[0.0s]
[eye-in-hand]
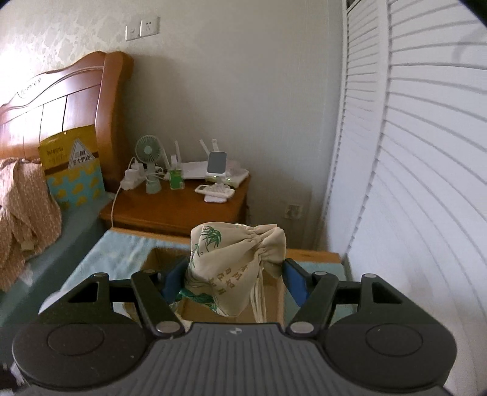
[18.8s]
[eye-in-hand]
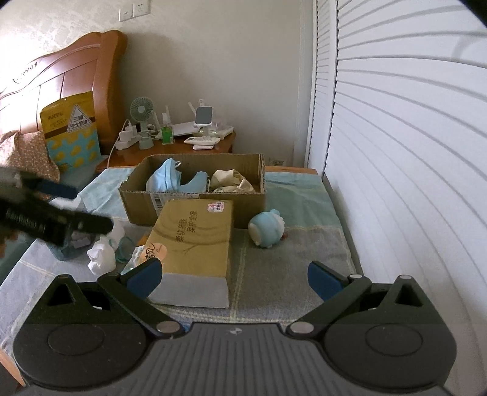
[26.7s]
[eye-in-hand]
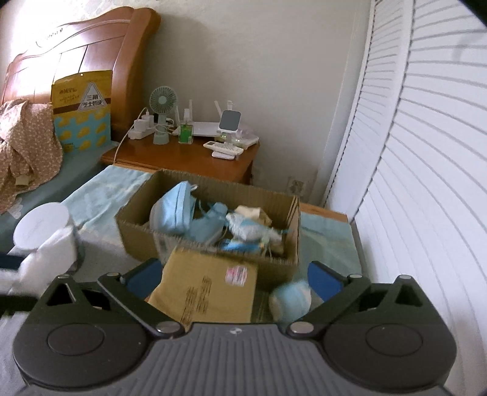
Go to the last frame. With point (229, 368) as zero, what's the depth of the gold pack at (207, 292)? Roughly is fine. It's 6 inches deeper.
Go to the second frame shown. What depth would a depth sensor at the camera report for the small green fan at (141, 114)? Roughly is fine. Depth: 31 inches.
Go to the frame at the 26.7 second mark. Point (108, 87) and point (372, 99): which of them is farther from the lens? Point (108, 87) is the farther one.
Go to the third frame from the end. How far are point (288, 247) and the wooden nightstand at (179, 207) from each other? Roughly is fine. Somewhere around 25 inches.
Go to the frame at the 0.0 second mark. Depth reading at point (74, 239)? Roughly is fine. It's about 24 inches away.
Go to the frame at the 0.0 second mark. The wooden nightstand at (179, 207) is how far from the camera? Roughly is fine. 29 inches from the camera.
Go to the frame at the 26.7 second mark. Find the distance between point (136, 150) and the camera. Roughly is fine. Close to 28 inches.
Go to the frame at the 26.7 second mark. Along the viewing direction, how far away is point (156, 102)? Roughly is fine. I'd say 28 inches.
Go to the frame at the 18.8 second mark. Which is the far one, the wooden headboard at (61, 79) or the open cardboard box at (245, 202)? I think the wooden headboard.
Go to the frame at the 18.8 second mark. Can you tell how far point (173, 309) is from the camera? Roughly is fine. The depth is 9 inches.
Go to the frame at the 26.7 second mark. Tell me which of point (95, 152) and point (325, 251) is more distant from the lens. Point (95, 152), I'd say.
